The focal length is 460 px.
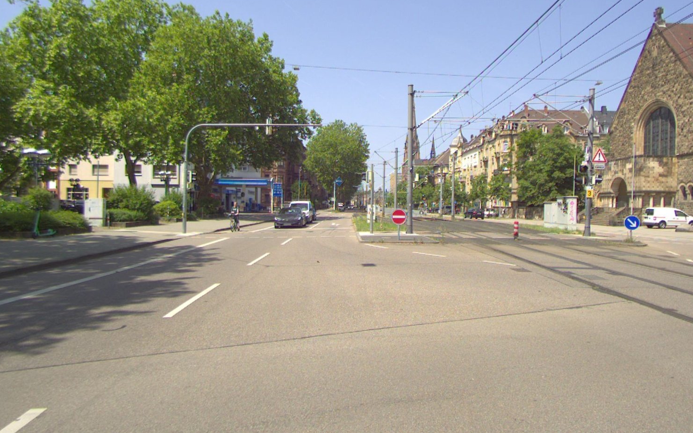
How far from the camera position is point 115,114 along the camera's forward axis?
37170mm

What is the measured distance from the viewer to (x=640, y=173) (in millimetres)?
45684

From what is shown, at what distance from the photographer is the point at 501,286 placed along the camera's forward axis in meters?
8.52

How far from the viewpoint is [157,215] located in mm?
31003

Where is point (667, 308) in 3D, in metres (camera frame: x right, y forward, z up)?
(4.71, 6.77, -1.30)

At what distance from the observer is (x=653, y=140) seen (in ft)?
162

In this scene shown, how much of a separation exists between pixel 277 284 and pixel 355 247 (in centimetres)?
707

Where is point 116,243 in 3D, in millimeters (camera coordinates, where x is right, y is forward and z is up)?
(-7988, 15983, -893)

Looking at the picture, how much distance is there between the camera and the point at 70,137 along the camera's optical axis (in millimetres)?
42434

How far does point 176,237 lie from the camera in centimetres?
1954

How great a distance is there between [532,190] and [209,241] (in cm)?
5370

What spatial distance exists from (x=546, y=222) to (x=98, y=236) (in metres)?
27.4

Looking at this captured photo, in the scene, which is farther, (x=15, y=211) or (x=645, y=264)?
(x=15, y=211)

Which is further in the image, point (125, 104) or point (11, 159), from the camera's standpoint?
point (11, 159)

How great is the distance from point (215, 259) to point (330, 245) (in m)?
4.66

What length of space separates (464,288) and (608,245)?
37.3ft

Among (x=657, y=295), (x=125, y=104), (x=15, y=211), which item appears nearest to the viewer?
(x=657, y=295)

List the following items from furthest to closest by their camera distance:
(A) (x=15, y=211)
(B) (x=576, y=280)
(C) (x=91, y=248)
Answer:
(A) (x=15, y=211)
(C) (x=91, y=248)
(B) (x=576, y=280)

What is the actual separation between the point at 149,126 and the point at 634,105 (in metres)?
52.0

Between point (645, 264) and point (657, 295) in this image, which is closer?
point (657, 295)

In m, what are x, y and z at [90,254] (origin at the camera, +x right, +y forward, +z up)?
(-7.85, 14.18, -1.13)

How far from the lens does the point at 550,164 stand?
198ft

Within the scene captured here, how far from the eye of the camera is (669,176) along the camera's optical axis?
4568 cm
